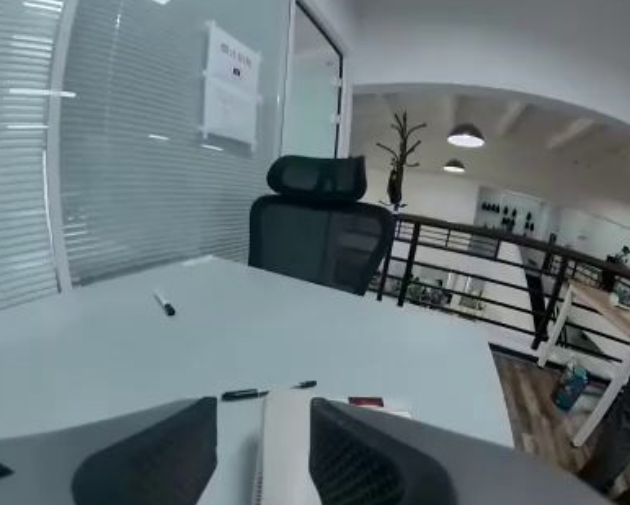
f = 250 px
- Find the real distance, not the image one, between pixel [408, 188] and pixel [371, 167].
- Around 125.3 centimeters.
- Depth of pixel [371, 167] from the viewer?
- Around 552.7 centimeters.
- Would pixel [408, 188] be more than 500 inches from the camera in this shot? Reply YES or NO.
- NO.
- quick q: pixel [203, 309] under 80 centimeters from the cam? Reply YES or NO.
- YES.
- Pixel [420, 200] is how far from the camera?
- Around 609.4 centimeters.
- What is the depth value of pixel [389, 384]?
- Around 35.6 centimeters.
